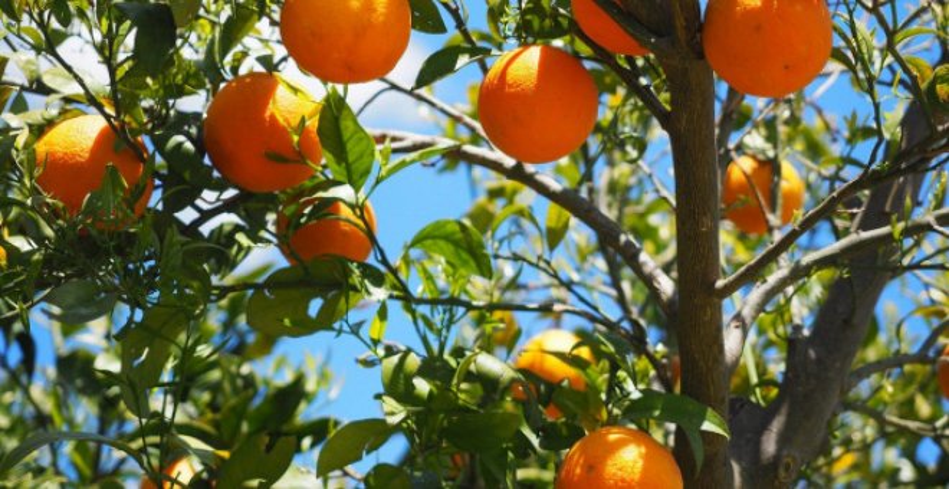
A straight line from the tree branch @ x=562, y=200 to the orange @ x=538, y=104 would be 20.7 cm long.
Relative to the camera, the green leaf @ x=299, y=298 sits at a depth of 119.2 cm.
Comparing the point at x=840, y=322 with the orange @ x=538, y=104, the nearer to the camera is the orange @ x=538, y=104.
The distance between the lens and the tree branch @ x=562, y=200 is 130.7 cm.
